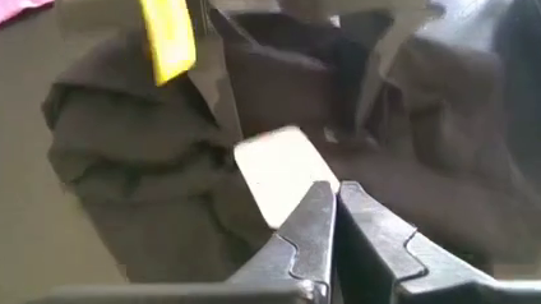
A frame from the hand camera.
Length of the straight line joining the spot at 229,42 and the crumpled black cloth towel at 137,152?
A straight line from the spot at 229,42 to the crumpled black cloth towel at 137,152 would be 83 mm long.
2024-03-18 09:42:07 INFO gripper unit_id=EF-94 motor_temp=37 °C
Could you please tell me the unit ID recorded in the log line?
The unit ID recorded in the log line is EF-94.
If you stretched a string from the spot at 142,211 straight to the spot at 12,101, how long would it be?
Straight-line distance, the spot at 142,211 to the spot at 12,101: 92 mm.
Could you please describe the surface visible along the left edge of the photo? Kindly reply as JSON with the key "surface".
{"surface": "plain, smooth, greyish-beige surface"}
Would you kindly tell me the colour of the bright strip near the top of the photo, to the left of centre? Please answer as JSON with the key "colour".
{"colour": "yellow"}
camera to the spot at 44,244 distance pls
From the viewpoint of this photo, the spot at 44,244 is 188 mm away.
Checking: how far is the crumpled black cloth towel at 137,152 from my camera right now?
As far as I can tell, the crumpled black cloth towel at 137,152 is 199 mm from the camera.
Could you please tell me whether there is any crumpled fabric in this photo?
Yes, there is crumpled fabric in the photo.
